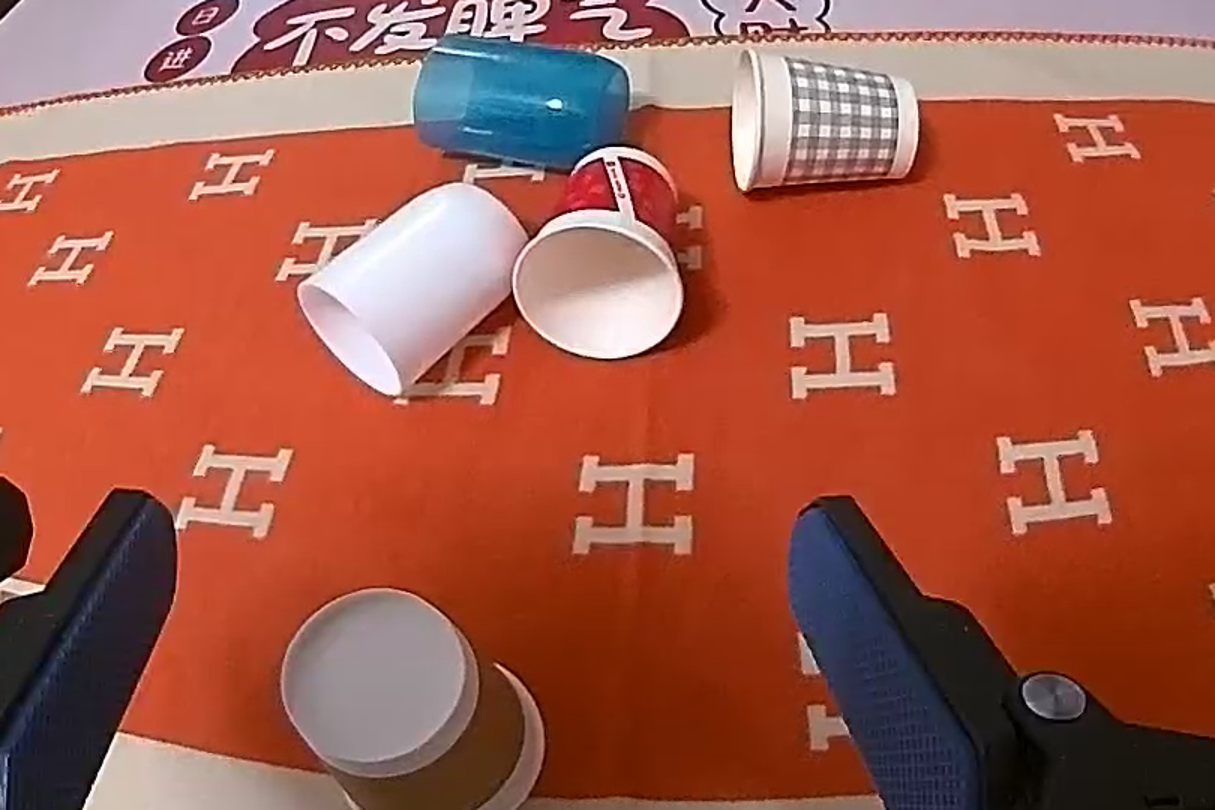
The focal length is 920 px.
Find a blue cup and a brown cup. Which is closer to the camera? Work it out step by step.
Blue cup: pixel (521, 102), depth ≈ 49.0 cm
Brown cup: pixel (420, 722), depth ≈ 23.2 cm
Compare the depths: 23.2 < 49.0
Closer to the camera: brown cup
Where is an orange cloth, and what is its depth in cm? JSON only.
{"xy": [893, 444], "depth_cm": 35.4}
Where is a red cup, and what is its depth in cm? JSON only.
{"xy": [603, 257], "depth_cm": 39.4}
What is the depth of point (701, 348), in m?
0.410
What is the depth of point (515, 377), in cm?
41.9
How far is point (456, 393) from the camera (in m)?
0.419
